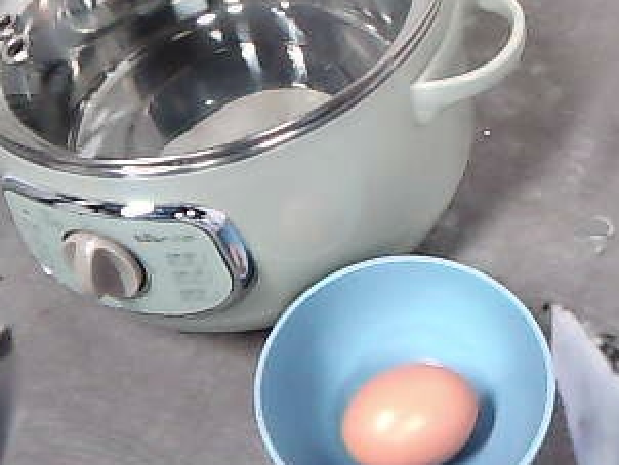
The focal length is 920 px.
Can you estimate how far the blue bowl located at (300, 402) is from the steamer located at (300, 179)?
A. 198 millimeters
B. 100 millimeters
C. 394 millimeters
B
The spot at pixel (259, 101) closer than the spot at pixel (35, 142)?
A. No
B. Yes
A
What's the camera's distance to the steamer located at (300, 179)?
A. 211 millimeters
B. 656 millimeters
C. 372 millimeters
D. 1155 millimeters
C
